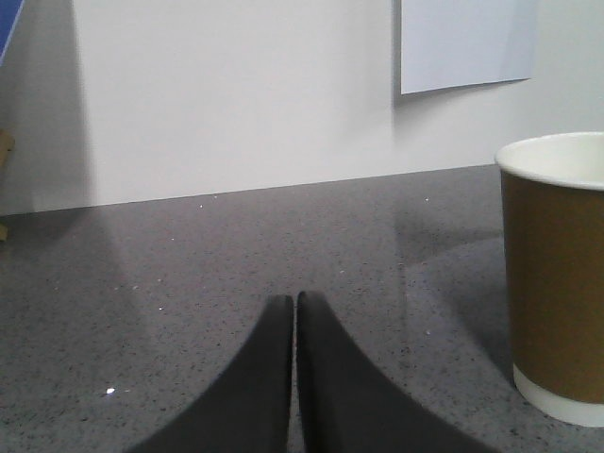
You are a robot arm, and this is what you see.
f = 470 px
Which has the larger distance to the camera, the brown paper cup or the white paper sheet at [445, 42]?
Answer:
The white paper sheet.
